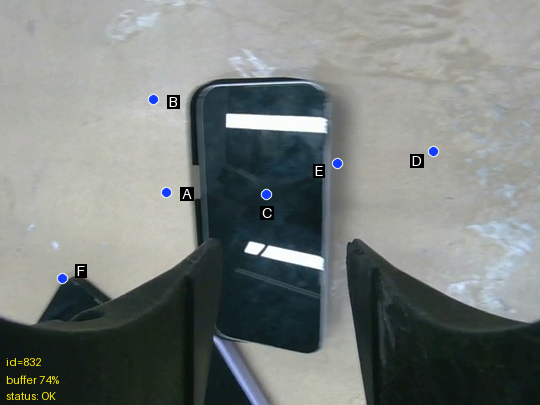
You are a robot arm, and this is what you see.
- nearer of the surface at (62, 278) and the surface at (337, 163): the surface at (337, 163)
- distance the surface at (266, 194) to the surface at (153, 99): 3.4 in
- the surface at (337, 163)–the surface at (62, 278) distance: 8.1 in
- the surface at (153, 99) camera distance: 8.4 in
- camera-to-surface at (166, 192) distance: 8.8 in
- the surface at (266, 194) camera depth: 7.7 in
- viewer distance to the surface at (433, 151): 7.2 in
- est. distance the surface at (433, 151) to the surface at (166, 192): 6.0 in
